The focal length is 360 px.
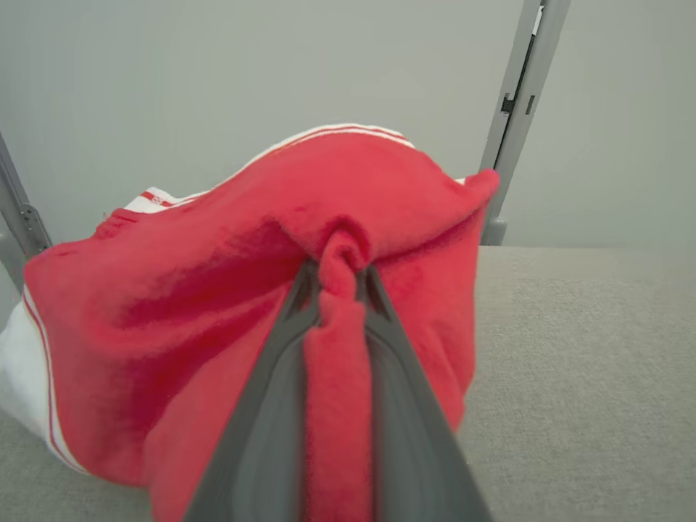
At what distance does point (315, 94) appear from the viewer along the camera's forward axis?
0.639 meters

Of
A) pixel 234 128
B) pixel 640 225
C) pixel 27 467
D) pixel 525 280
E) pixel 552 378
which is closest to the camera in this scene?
pixel 27 467

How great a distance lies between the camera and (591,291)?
38.8 cm

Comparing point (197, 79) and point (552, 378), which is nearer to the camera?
point (552, 378)

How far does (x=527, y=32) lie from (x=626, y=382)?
0.598 meters

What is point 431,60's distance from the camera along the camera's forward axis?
0.624 m

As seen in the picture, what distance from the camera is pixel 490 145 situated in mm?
721

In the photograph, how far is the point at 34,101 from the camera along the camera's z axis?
1.963 feet

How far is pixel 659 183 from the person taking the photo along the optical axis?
2.546 ft

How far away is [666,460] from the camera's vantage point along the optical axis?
0.781 ft

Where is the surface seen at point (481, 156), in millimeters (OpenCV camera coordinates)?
(272, -214, 733)

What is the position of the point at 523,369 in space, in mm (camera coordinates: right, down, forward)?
(139, 86, 290)

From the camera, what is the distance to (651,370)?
29.9 centimetres

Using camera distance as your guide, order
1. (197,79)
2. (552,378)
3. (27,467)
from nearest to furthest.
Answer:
(27,467) < (552,378) < (197,79)

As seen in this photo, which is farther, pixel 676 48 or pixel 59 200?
pixel 59 200

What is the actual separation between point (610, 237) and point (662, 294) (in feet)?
1.772

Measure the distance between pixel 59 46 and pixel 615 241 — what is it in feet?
3.985

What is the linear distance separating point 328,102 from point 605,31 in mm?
500

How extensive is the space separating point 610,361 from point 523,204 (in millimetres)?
560

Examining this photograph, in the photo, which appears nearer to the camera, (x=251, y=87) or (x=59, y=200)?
(x=251, y=87)

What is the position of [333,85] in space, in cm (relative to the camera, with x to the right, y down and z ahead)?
(-2.7, -32.2, 63.3)

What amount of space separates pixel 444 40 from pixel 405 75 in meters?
0.083

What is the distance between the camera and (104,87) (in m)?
0.598
